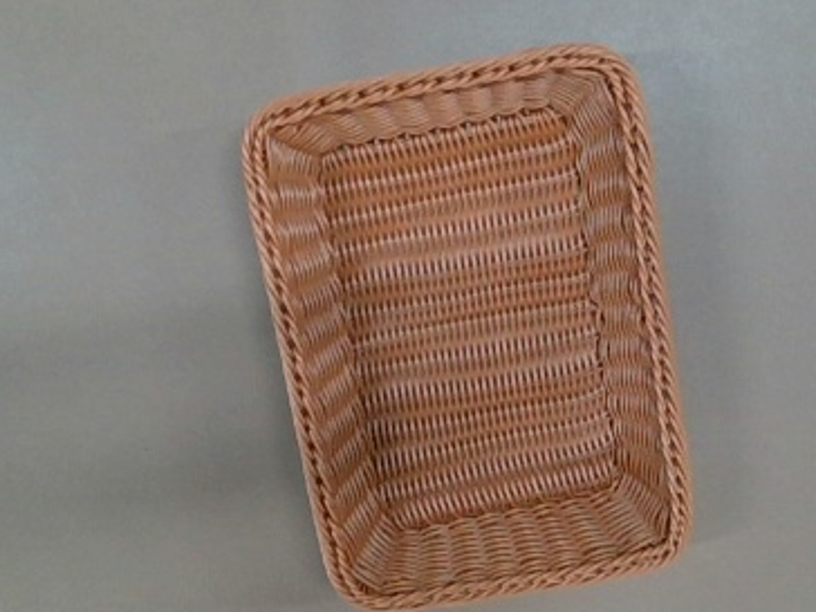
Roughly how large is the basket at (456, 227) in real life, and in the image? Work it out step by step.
Physical span ~ 33.8 cm
Edges: (430, 73), (527, 589)
Apparent span = sqrt((527 - 430)**2 + (589 - 73)**2) = 525 px
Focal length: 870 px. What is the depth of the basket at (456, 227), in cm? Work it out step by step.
Depth = focal length * physical span / apparent span = 870 * 33.8 / 525 = 56.0 cm
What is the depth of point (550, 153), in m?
0.58
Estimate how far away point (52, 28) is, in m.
0.57
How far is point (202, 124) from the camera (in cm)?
58.3
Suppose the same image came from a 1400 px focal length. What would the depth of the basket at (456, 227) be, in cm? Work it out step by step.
Depth = focal length * physical span / apparent span = 1400 * 33.8 / 525 = 90.1 cm
